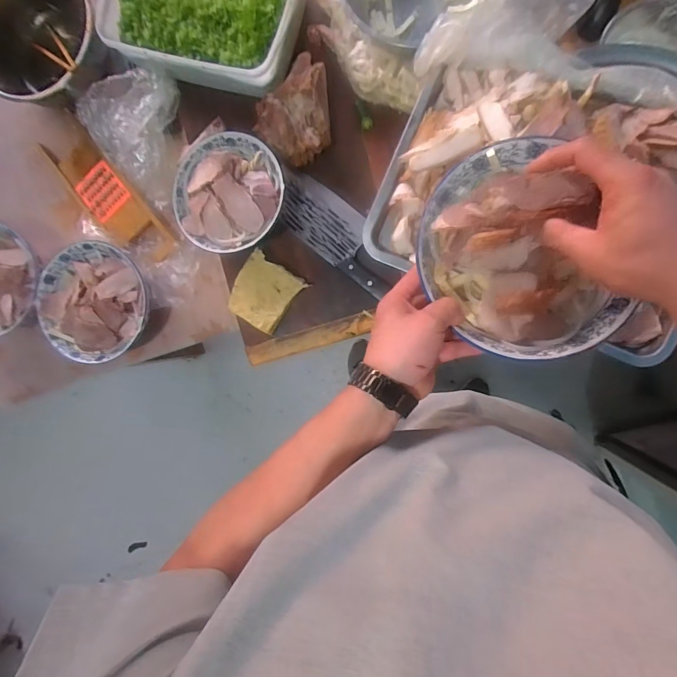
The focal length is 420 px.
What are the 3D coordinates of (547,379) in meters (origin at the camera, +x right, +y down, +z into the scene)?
(0.704, 0.137, 1.410)

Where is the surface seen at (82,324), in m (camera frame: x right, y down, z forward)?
(-0.464, -0.025, 0.759)

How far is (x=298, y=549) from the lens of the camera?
25.7cm

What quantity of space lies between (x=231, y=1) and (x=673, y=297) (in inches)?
29.22

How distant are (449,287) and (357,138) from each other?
0.404 m

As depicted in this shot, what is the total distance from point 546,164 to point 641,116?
10.26 inches

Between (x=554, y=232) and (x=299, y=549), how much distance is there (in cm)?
30.8

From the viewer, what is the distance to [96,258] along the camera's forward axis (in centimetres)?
77.3

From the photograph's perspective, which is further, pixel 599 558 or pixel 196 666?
pixel 599 558

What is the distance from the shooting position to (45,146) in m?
0.854

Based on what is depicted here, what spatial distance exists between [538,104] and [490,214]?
0.209 m

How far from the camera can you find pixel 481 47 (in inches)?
19.43

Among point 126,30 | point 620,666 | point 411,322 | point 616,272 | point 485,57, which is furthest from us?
point 126,30

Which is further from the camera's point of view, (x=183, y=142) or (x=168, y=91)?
(x=183, y=142)

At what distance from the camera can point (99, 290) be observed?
75.2 cm

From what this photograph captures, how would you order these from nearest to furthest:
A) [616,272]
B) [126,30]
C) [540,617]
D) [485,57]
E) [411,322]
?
[540,617] → [616,272] → [411,322] → [485,57] → [126,30]

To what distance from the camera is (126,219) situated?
0.813m

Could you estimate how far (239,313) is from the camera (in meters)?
0.723

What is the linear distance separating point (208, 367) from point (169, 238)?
1.017m

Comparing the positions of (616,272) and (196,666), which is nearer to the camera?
(196,666)

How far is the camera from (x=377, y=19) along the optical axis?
24.97 inches

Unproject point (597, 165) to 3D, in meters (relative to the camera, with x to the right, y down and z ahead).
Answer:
(0.186, -0.124, 0.300)

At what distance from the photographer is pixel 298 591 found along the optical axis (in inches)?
9.19
